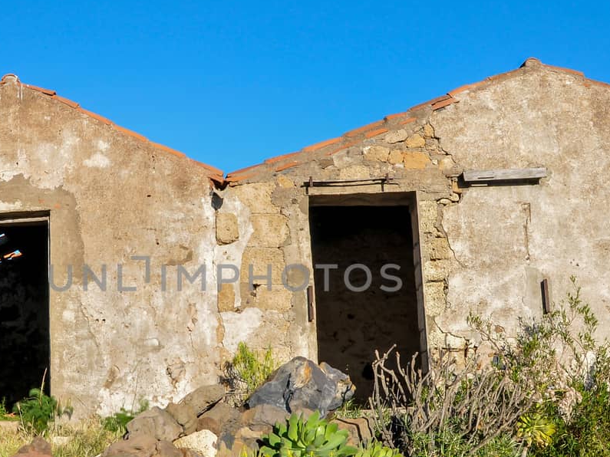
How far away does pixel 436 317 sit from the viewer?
7.99 m

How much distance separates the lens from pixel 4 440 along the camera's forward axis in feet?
21.4

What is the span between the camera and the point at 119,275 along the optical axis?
7731mm

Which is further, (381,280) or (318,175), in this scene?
(381,280)

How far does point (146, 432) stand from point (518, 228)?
159 inches

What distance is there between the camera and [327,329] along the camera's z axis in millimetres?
11354

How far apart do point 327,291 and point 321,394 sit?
4.66m

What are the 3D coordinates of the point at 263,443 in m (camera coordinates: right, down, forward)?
(-0.29, 1.52, 5.99)

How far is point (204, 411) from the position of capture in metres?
6.74

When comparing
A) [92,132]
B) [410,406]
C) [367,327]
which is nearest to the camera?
[410,406]

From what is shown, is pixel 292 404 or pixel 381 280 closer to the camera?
pixel 292 404

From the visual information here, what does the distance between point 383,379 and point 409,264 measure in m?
5.07

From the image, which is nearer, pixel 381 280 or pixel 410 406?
pixel 410 406

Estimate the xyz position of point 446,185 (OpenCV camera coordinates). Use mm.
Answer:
(1312, -400, 8253)

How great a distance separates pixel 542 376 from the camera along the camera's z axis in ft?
25.2

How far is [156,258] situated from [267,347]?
1.30 metres

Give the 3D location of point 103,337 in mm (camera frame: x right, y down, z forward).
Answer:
(-1824, 992, 7614)

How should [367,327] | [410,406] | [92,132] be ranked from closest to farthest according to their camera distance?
1. [410,406]
2. [92,132]
3. [367,327]

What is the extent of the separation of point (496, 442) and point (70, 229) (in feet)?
13.6

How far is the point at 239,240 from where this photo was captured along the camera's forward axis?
7.94 m

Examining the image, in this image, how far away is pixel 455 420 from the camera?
252 inches

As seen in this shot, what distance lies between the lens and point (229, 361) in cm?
765

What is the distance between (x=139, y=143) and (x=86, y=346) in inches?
77.2
